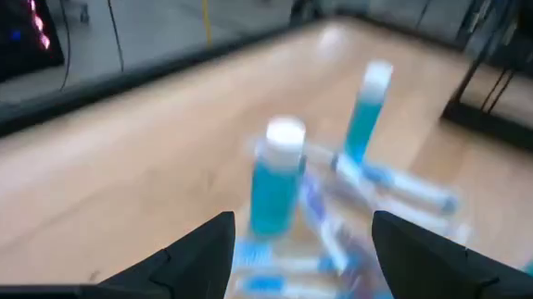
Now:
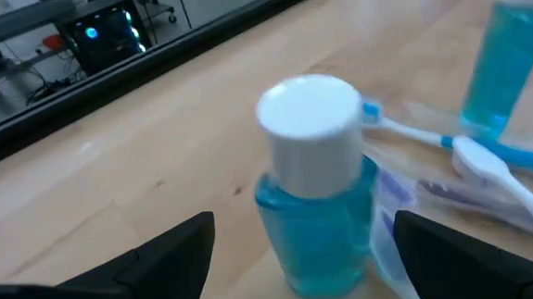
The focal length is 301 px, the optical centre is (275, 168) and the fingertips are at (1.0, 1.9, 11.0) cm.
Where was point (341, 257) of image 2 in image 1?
[284, 210]
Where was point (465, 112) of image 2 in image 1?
[346, 142]
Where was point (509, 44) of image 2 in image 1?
[363, 116]
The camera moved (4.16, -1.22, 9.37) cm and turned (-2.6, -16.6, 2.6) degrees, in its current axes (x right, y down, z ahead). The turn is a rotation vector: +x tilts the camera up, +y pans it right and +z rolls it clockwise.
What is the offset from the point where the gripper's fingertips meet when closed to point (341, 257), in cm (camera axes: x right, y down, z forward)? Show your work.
Same point in image 1: (284, 210)
Lens distortion: small
Without the rotation = (284, 210) rotated by (2.6, 16.6, -2.6) degrees = (376, 195)
Disparity in y = 195 - 257 = -62 px
Pixels from centre = 195 - 168 = 27 px
Depth = (focal length * move down - pixels from centre * move ahead) / disparity = (301 * (-1.22) - 27 * 9.37) / (-62) = (-367.22 - 252.99) / (-62) = -620.21 / (-62) = 10.0 cm
Right of the camera = (x - centre x) * depth / focal length = (341 - 275) * 10.0 / 301 = 2.2 cm
Down from the camera = (y - centre y) * depth / focal length = (257 - 168) * 10.0 / 301 = 3.0 cm
Offset = (right, down, depth) - fingertips = (2.2, 3.0, 10.0) - (1.0, 1.9, 11.0) = (1.2, 1.1, -1.0) cm
Is that point where the fingertips would close? yes
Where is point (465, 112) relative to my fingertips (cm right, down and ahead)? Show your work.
Same point in image 1: (346, 142)
Lens distortion: small, but there's too little parallax to triangulate reliably
Depth by eye ~ 16.9 cm
Right of the camera = (x - centre x) * depth / focal length = (465 - 275) * 16.9 / 301 = 10.7 cm
Down from the camera = (y - centre y) * depth / focal length = (112 - 168) * 16.9 / 301 = -3.1 cm
Offset = (right, down, depth) - fingertips = (10.7, -3.1, 16.9) - (1.0, 1.9, 11.0) = (9.7, -5.0, 5.9) cm
Is that point where the fingertips would close? no
